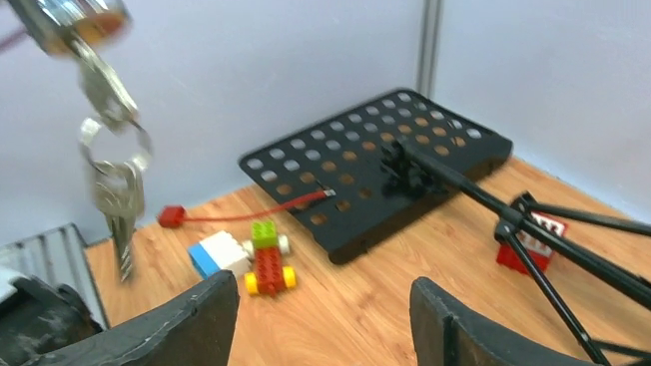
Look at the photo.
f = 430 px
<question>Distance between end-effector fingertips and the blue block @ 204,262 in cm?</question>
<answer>roughly 44.8cm</answer>
